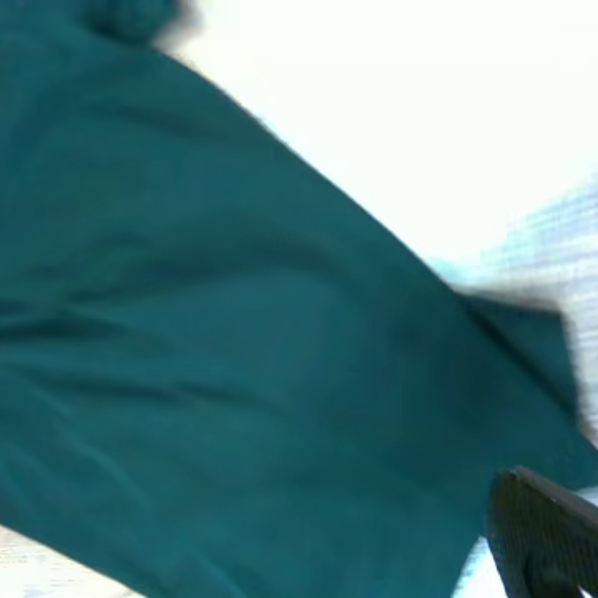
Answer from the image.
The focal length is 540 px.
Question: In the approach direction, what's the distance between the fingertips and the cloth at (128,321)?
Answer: Ignoring sideways offset, the cloth at (128,321) is ahead of the fingertips along the gripper's pointing direction by 25.5 centimetres.

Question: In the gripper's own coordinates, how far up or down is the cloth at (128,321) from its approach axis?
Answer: For the arm to point straight at the cloth at (128,321), its up/down shift in the gripper frame is 9.6 centimetres down.

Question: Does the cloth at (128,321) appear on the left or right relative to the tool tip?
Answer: Measured against the claw, the cloth at (128,321) lies left.

